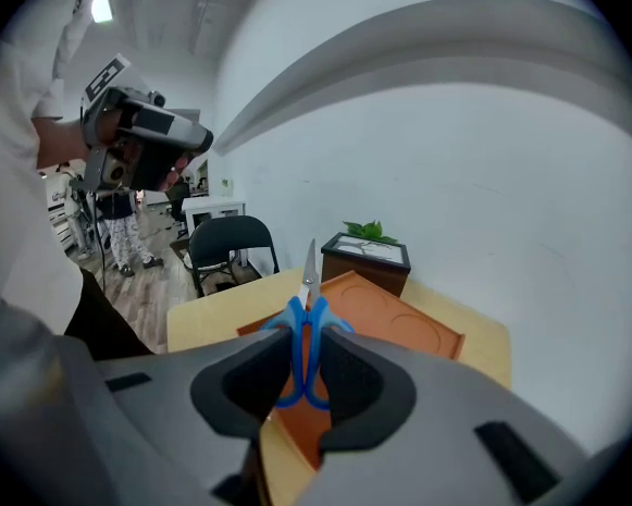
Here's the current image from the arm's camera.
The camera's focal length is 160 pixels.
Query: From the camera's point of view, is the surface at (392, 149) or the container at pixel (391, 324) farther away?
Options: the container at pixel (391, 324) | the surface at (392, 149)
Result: the surface at (392, 149)
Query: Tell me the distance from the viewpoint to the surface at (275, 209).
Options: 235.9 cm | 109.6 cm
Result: 109.6 cm
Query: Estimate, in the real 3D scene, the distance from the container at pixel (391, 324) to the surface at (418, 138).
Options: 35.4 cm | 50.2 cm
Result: 50.2 cm
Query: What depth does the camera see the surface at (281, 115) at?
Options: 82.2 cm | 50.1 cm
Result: 82.2 cm
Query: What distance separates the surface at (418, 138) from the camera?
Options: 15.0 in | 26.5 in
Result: 15.0 in
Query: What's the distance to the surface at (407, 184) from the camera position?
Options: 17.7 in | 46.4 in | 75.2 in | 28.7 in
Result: 17.7 in
